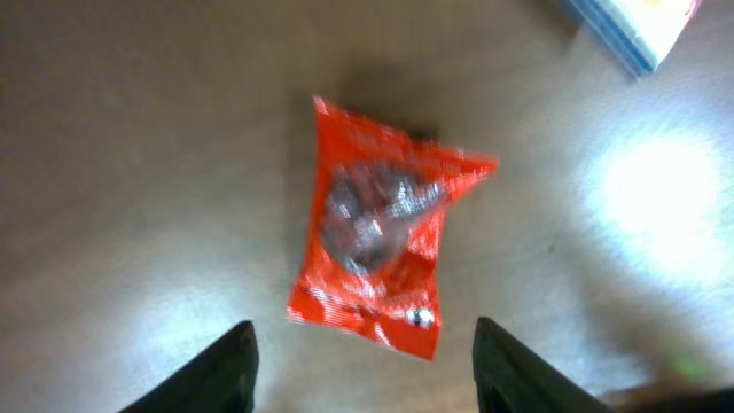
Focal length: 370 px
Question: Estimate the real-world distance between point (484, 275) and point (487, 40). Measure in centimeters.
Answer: Approximately 16.7 cm.

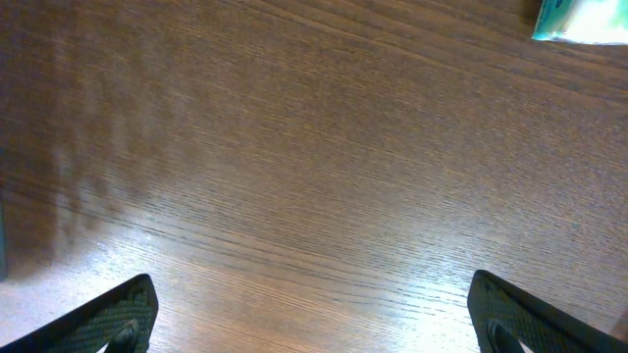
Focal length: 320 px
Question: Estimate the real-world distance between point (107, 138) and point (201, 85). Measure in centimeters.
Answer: Approximately 7.8 cm.

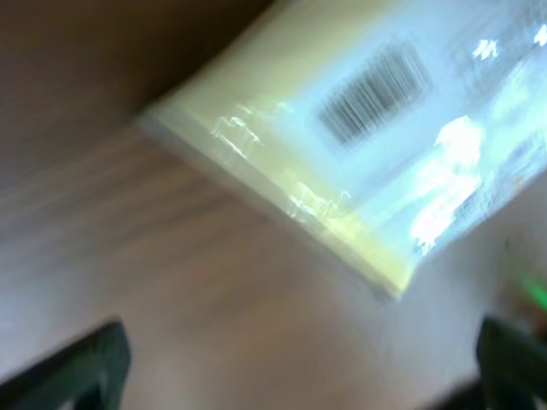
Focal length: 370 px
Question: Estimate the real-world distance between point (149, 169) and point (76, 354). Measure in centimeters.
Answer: Approximately 5.4 cm.

